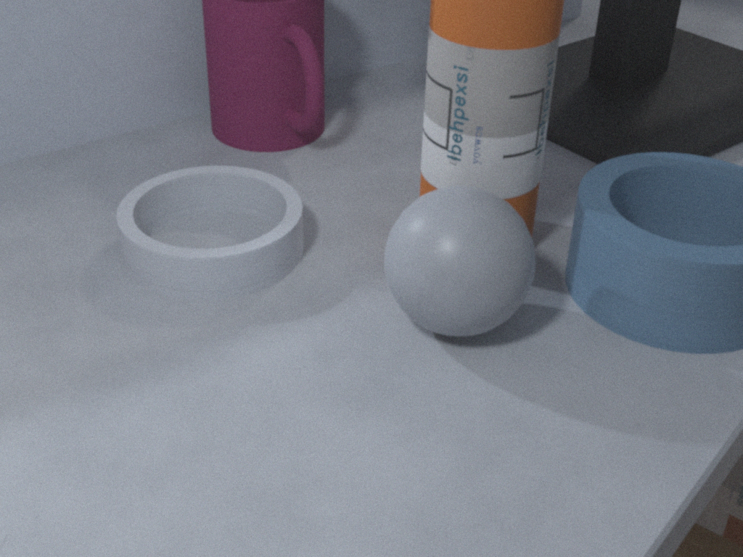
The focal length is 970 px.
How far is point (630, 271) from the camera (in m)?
0.42
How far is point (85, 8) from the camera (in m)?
0.55
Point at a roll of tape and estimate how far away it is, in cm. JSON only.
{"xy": [654, 269], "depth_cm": 41.7}
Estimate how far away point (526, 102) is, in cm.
43.9
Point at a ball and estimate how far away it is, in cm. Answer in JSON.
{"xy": [459, 260], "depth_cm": 39.8}
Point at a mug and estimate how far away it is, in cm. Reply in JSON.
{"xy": [265, 72], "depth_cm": 56.0}
